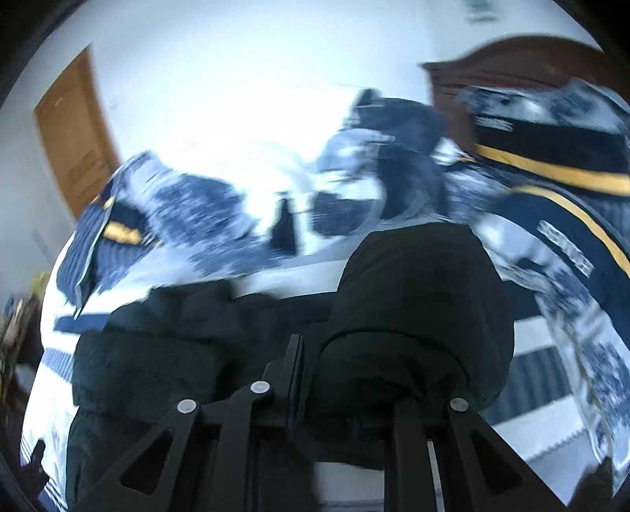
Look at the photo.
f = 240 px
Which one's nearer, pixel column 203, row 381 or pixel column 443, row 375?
Pixel column 443, row 375
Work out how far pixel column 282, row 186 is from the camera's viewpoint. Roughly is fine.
Approximately 53 cm
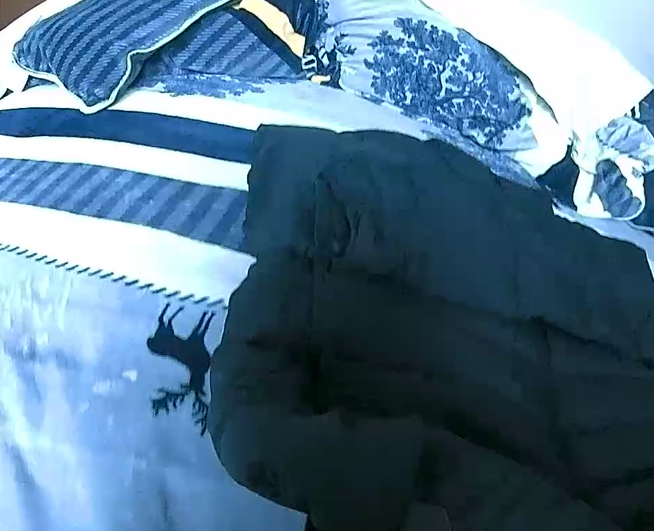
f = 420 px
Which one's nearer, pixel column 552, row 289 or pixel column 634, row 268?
Pixel column 552, row 289
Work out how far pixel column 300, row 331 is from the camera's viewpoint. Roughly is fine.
Approximately 31 cm
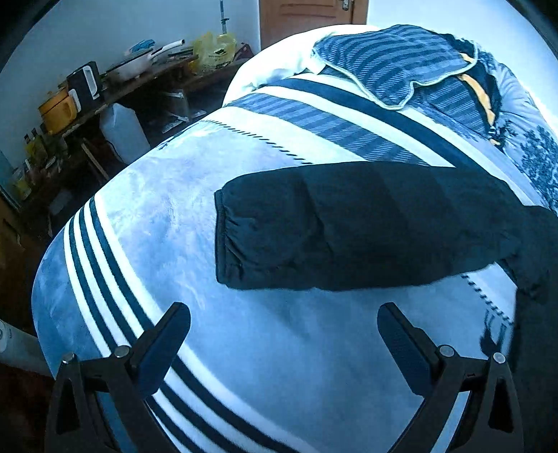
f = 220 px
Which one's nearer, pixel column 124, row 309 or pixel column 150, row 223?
Pixel column 124, row 309
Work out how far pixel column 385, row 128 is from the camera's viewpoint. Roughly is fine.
Approximately 35 cm
